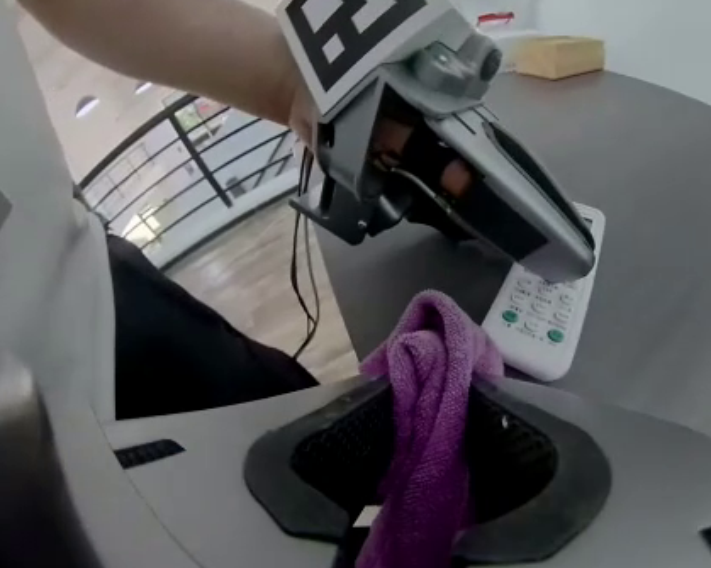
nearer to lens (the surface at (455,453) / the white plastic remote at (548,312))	The surface at (455,453)
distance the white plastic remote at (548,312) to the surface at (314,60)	7 in
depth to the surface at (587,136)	8 in
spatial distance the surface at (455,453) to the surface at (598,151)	13 in
